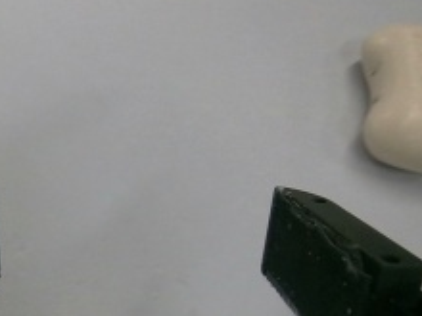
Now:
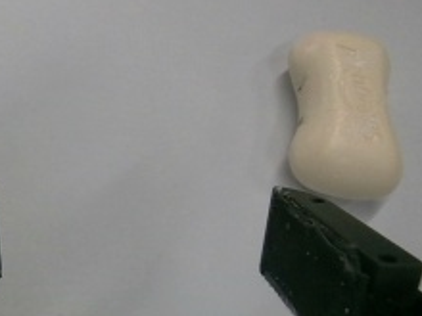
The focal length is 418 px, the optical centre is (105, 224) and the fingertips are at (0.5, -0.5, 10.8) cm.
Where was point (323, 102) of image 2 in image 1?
[399, 82]
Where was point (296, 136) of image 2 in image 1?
[370, 113]
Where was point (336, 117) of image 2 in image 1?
[414, 95]
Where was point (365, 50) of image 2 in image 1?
out of view
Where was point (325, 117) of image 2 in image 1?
[401, 95]
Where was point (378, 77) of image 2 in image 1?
out of view
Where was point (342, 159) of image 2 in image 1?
[419, 132]
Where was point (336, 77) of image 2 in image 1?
[413, 61]
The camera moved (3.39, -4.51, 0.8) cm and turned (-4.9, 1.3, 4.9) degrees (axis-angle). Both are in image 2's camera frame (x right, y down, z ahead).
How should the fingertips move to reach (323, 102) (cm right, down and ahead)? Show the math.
Same point in image 1: (399, 82)
Lens distortion: small
With the camera's turn undone = (399, 82) rotated by (4.9, -1.3, -4.9) degrees = (380, 18)
Disparity in y = 18 - 102 = -84 px
Pixels from centre = 18 - 224 = -206 px
Depth = (focal length * move down - pixels from centre * move ahead) / disparity = (418 * (-4.51) - (-206) * 0.8) / (-84) = (-1885.18 - (-164.8)) / (-84) = -1720.38 / (-84) = 20.5 cm
Right of the camera: about 10.8 cm
Down from the camera: about -6.1 cm
Offset = (right, down, depth) - fingertips = (10.8, -6.1, 20.5) - (0.5, -0.5, 10.8) = (10.3, -5.6, 9.7) cm
Between the fingers? no
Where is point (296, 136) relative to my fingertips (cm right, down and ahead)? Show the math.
Same point in image 1: (370, 113)
Lens distortion: small
With the camera's turn undone = (370, 113) rotated by (4.9, -1.3, -4.9) degrees = (352, 53)
Disparity in y = 53 - 136 = -83 px
Pixels from centre = 53 - 224 = -171 px
Depth = (focal length * move down - pixels from centre * move ahead) / disparity = (418 * (-4.51) - (-171) * 0.8) / (-83) = (-1885.18 - (-136.8)) / (-83) = -1748.38 / (-83) = 21.1 cm
Right of the camera = (x - centre x) * depth / focal length = (296 - 105) * 21.1 / 418 = 9.6 cm
Down from the camera = (y - centre y) * depth / focal length = (136 - 224) * 21.1 / 418 = -4.4 cm
Offset = (right, down, depth) - fingertips = (9.6, -4.4, 21.1) - (0.5, -0.5, 10.8) = (9.1, -3.9, 10.3) cm
Between the fingers? no
